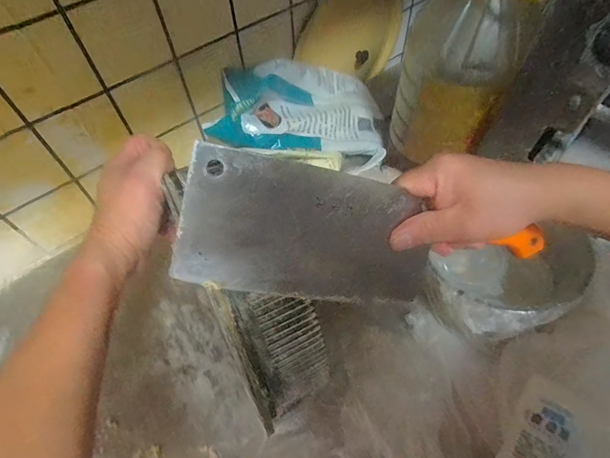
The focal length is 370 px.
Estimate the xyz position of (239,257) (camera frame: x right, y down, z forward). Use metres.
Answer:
(-0.043, 0.019, 0.248)

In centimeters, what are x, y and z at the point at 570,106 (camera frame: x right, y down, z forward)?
(26.5, -12.3, 37.2)

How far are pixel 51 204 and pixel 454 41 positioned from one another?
0.564m

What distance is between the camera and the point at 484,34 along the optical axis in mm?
400

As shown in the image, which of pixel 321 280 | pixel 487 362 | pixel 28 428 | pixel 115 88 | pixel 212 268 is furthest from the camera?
pixel 115 88

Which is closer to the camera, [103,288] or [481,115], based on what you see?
[103,288]

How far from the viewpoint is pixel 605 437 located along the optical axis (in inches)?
14.02

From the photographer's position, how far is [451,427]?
0.392 m

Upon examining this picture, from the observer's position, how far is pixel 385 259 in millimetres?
285

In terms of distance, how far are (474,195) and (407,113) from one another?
11.74 inches

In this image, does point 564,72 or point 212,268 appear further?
point 564,72

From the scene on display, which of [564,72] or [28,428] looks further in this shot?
[564,72]

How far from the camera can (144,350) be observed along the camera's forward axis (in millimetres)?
494

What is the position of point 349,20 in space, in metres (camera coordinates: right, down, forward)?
(0.076, -0.355, 0.636)

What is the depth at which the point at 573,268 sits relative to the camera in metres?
0.423

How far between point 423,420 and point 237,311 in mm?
253

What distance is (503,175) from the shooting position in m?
0.251

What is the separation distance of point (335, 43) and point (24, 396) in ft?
2.102

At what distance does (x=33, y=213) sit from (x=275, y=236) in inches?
17.76

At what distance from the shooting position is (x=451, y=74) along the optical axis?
42.6cm

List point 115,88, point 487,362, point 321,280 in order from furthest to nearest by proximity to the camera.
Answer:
point 115,88 > point 487,362 > point 321,280

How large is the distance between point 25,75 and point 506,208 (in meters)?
0.497

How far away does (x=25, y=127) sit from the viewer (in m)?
0.444
